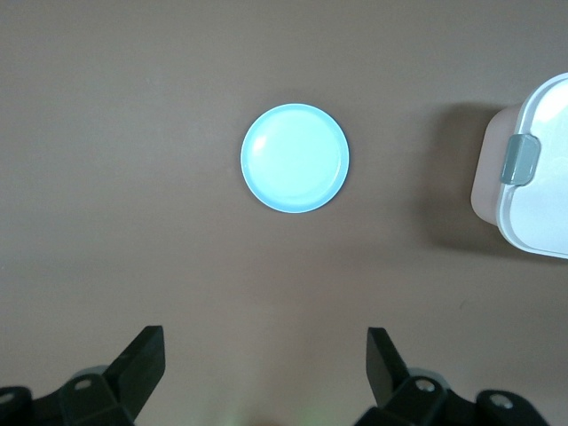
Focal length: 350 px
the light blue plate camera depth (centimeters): 60.0
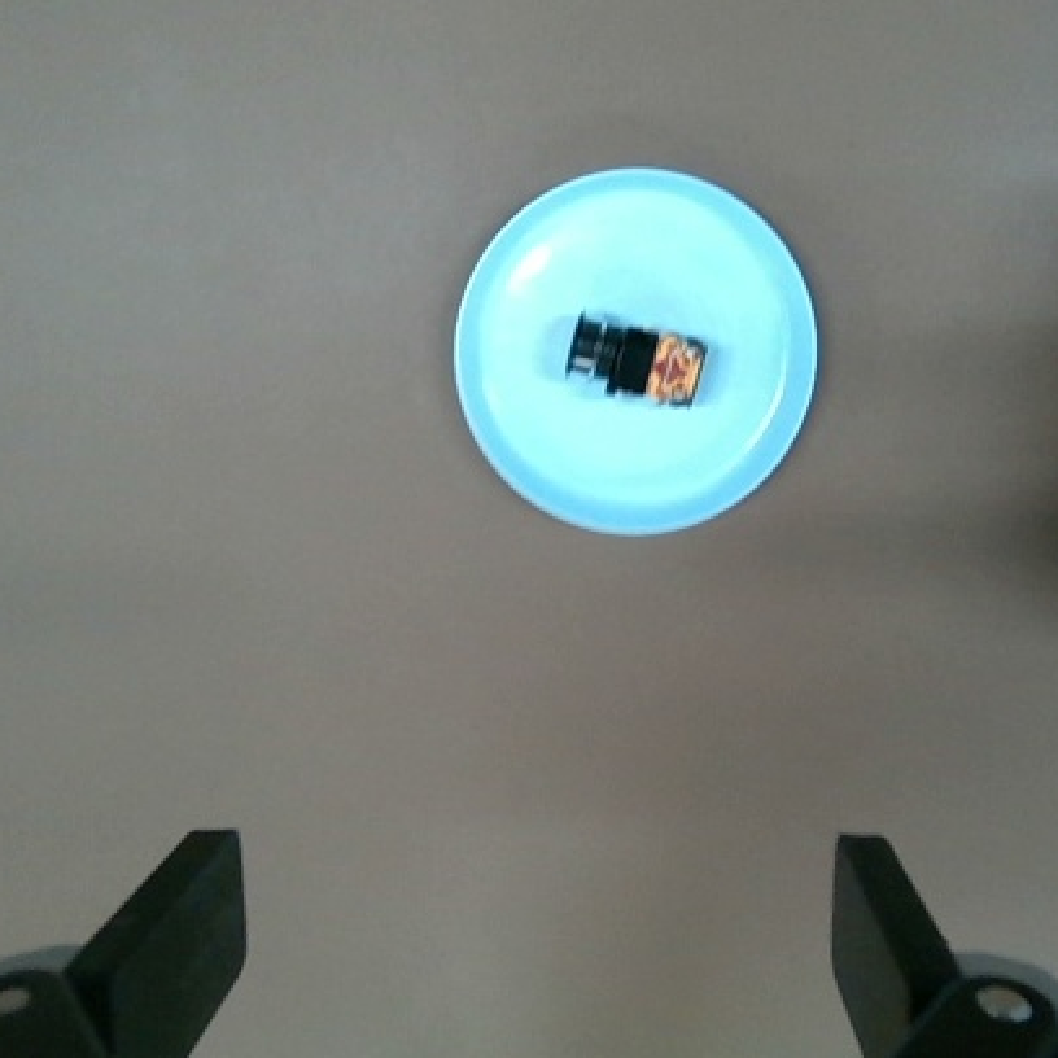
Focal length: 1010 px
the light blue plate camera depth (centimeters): 51.4
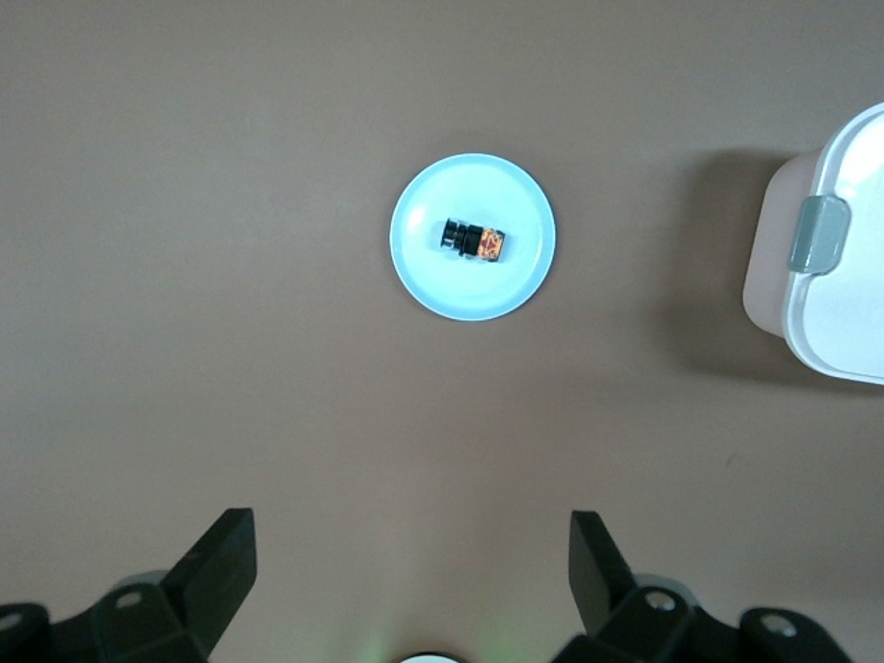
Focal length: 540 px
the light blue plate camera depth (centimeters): 60.3
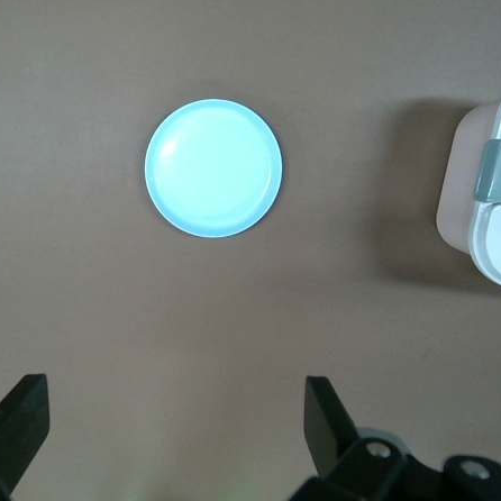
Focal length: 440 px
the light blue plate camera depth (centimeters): 59.8
